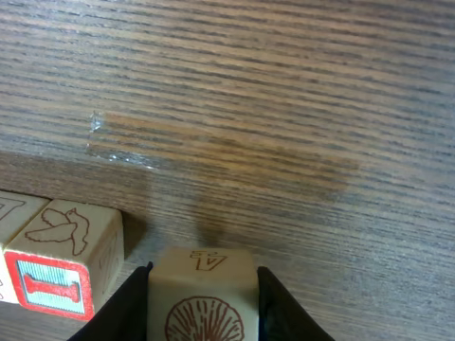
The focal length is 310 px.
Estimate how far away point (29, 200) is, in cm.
12.0
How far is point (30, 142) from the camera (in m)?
0.112
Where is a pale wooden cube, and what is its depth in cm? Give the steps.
Pixel: (203, 289)
Endpoints: (148, 294), (258, 294)
Size in the image = 258 − 148 = 110 px
True size ≈ 2.9 cm
Distance = focal length × true size ÷ size in the image = 310 × 2.9 ÷ 110 = 8.2 cm
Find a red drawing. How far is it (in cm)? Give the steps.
Pixel: (203, 320)
Endpoints: (167, 318), (240, 318)
Size in the image = 240 − 167 = 73 px
True size ≈ 1.9 cm
Distance = focal length × true size ÷ size in the image = 310 × 1.9 ÷ 73 = 8.1 cm
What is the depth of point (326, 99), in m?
0.090
